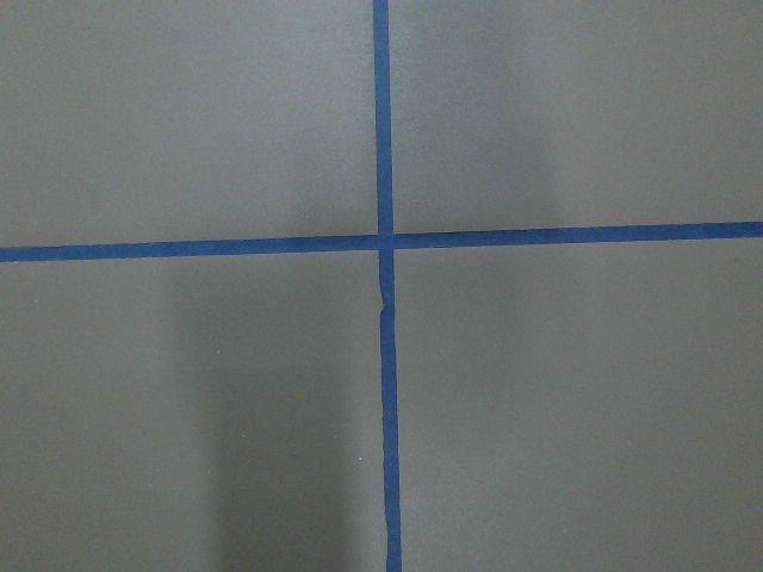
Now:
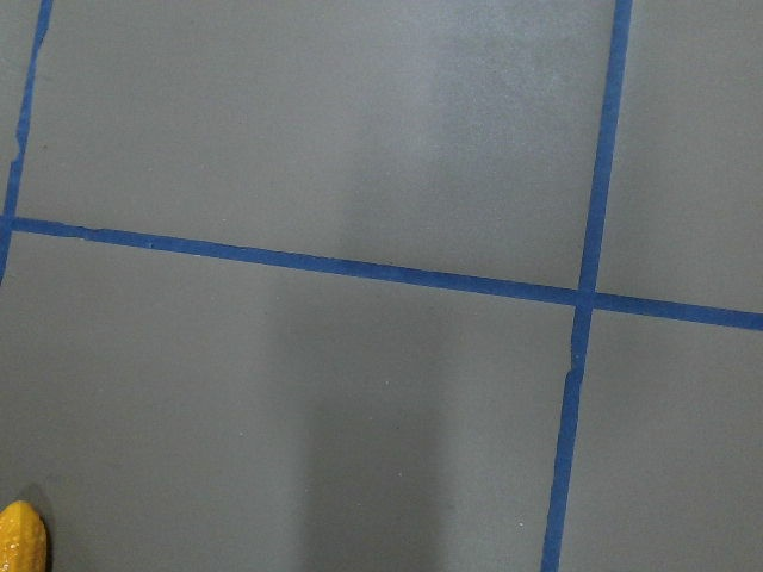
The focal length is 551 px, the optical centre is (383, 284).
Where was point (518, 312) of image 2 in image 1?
[328, 264]
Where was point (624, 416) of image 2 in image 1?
[436, 342]
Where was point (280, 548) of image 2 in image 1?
[141, 528]
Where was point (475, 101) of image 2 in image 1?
[260, 74]
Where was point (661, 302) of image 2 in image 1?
[452, 233]
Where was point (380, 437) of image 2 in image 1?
[220, 403]
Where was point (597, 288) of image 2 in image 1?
[395, 230]
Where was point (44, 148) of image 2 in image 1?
out of view
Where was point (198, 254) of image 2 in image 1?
[16, 259]
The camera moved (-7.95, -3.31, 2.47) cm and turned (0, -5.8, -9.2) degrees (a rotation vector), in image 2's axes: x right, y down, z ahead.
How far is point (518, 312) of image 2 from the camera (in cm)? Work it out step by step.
In image 1: (328, 264)
Lens distortion: small
Without the rotation = (328, 264) rotated by (0, 5.8, 9.2) degrees = (388, 260)
Disparity in x = 388 - 518 = -130 px
Pixels from centre = 388 - 383 = 5 px
Depth = (focal length · move right - pixels from centre · move ahead) / disparity = (551 · (-7.95) - 5 · 2.47) / (-130) = (-4380.45 - 12.35) / (-130) = -4392.8 / (-130) = 33.8 cm
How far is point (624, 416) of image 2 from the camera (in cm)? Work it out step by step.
In image 1: (436, 342)
Lens distortion: small
Without the rotation = (436, 342) rotated by (0, 5.8, 9.2) degrees = (483, 355)
Disparity in x = 483 - 624 = -141 px
Pixels from centre = 483 - 383 = 100 px
Depth = (focal length · move right - pixels from centre · move ahead) / disparity = (551 · (-7.95) - 100 · 2.47) / (-141) = (-4380.45 - 247) / (-141) = -4627.45 / (-141) = 32.8 cm
